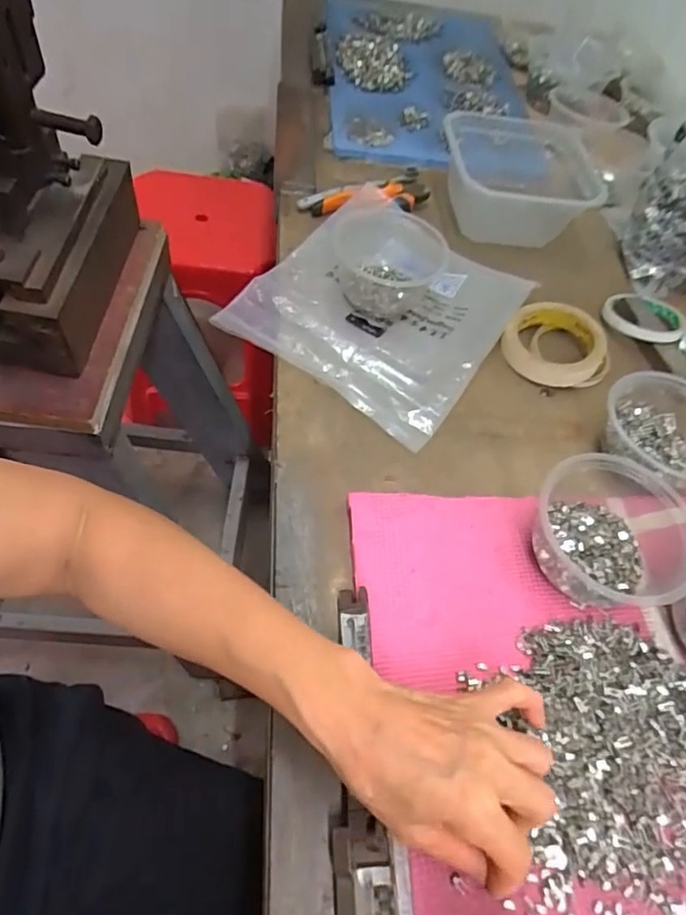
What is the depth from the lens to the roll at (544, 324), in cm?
56.3
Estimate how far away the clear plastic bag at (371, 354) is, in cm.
56.2
